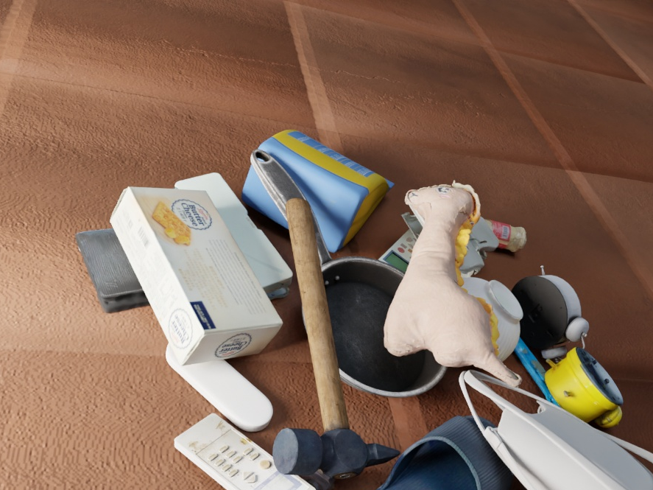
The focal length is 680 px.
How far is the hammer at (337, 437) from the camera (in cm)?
70.4
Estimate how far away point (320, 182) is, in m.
0.898
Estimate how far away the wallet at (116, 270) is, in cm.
76.6
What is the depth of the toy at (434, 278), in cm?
79.0
